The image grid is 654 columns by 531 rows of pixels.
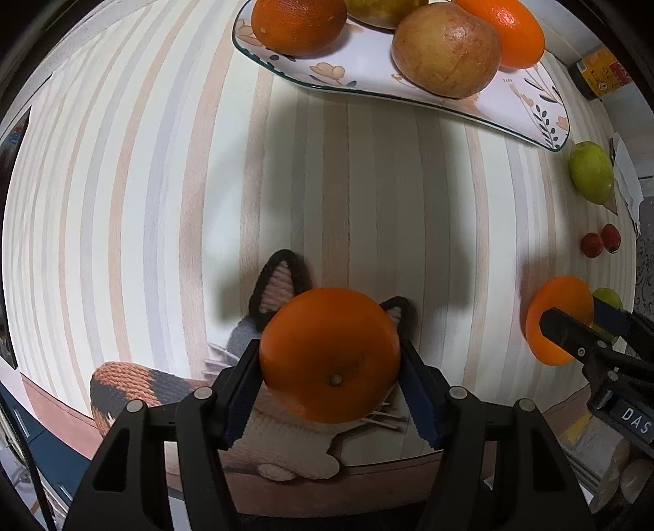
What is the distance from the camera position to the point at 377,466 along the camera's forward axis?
118 mm

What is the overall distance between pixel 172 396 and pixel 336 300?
102mm

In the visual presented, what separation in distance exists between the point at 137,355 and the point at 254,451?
82mm

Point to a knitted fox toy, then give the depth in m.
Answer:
[277,428], 0.109 m

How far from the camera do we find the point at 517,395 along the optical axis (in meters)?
0.118

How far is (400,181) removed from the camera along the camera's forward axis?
102 mm

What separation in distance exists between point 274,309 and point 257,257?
2.3 centimetres

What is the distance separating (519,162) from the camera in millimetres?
105

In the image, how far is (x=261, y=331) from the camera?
0.338 feet

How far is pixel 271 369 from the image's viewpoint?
0.290ft

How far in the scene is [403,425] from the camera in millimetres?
115

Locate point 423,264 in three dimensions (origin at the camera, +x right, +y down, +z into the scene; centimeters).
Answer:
(4.2, -0.6, 10.5)

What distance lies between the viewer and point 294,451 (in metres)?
0.110

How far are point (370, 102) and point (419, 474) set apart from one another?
0.219 meters

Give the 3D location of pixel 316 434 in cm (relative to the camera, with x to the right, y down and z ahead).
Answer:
(-0.6, 8.1, 11.1)
